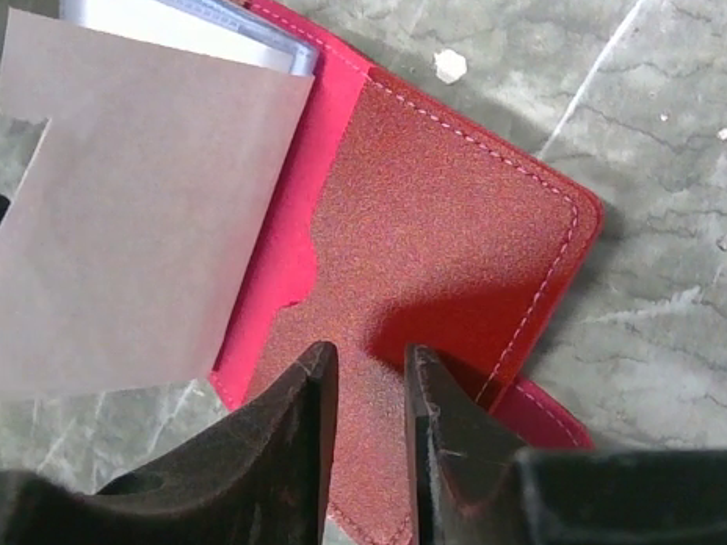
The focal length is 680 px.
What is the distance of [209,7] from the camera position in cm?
16.3

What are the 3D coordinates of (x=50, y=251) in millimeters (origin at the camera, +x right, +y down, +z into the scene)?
(-67, -5, 150)

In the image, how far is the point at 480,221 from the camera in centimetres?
13.7

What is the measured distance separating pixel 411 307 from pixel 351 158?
0.119ft

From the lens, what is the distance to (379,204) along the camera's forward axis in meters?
0.152

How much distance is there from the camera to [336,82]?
155 millimetres

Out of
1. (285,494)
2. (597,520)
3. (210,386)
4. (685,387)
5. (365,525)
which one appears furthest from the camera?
(210,386)

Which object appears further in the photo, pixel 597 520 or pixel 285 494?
pixel 285 494

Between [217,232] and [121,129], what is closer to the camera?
[121,129]

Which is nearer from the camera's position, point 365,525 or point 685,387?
point 685,387

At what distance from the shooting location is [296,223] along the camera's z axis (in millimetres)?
169

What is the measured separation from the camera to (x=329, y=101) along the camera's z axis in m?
0.157

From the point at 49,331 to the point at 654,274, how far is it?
0.132 m

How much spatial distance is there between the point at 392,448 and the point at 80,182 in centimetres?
9.1

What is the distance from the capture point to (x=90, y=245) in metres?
0.153

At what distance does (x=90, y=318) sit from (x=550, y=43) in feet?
0.392

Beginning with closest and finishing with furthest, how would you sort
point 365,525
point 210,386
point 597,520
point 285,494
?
point 597,520 < point 285,494 < point 365,525 < point 210,386

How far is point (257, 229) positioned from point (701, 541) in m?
0.151

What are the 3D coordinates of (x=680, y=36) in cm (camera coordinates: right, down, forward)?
(5.4, -4.0, 11.4)

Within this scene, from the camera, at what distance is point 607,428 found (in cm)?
13.2

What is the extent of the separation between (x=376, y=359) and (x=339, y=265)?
0.024 m

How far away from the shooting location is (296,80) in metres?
0.155

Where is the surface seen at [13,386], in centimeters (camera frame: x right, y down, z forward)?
(-8.1, 2.6, 16.1)
